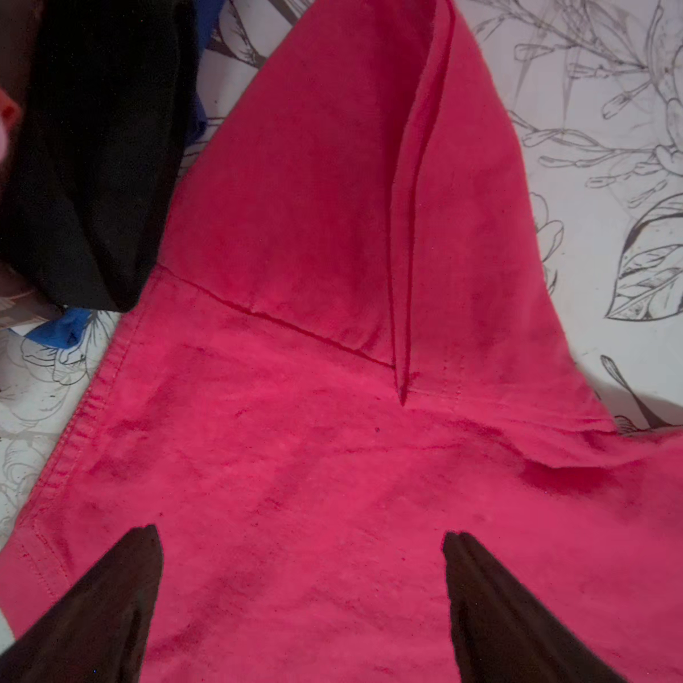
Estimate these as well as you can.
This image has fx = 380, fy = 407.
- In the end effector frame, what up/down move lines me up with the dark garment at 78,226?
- up by 2.4 in
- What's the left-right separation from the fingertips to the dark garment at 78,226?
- left by 2.9 in
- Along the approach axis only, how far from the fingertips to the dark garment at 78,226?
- about 2.7 in
